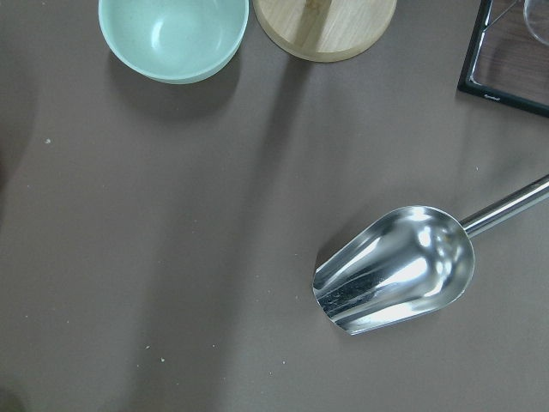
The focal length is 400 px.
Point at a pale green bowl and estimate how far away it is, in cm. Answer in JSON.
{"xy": [177, 42], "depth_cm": 40.1}
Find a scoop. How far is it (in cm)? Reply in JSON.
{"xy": [408, 265], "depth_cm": 37.1}
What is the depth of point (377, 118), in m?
0.406
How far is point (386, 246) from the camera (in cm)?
37.2
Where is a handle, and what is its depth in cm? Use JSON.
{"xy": [533, 193], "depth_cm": 34.7}
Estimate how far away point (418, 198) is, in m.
0.401
